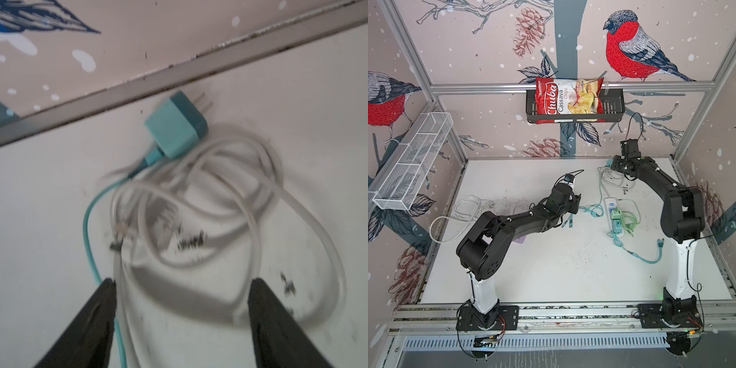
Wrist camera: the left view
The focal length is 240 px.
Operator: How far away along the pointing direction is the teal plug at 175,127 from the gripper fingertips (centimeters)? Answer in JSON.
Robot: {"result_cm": 13.4}
